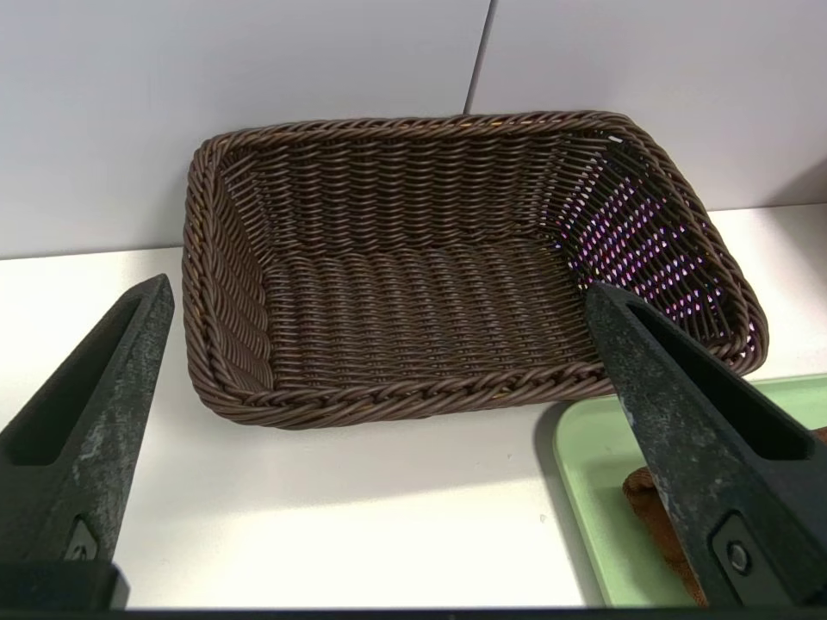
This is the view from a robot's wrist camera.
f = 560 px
Question: The length of the dark brown basket is what? Roughly is fine. Reply in plain English.
Answer: I'd put the dark brown basket at 297 mm.

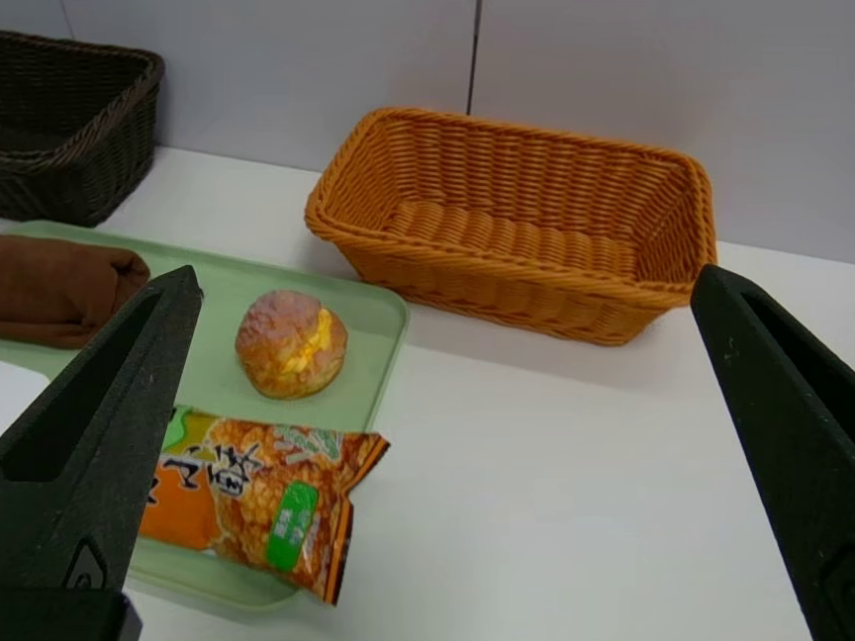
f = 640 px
Question: The length of the basket near (x=534, y=228) is what? Roughly is fine. Reply in plain English.
Answer: I'd put the basket near (x=534, y=228) at 288 mm.

